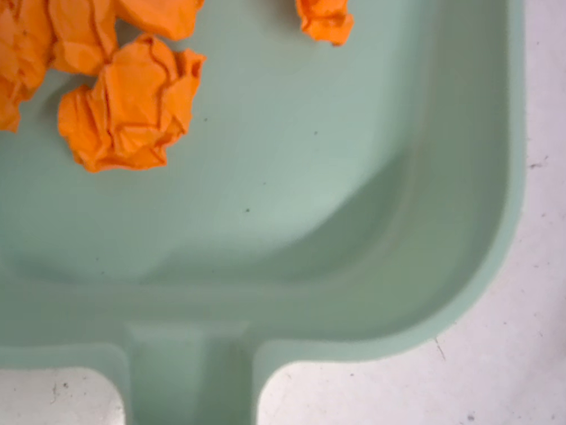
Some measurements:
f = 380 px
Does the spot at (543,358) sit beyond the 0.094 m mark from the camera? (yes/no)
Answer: yes
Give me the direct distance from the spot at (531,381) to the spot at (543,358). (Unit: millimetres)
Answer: 10 mm
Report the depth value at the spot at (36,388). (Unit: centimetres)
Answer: 11.4 cm
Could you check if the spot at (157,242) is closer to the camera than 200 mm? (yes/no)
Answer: yes
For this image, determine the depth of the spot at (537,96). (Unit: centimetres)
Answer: 16.6 cm
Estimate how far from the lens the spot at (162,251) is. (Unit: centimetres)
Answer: 10.3 cm
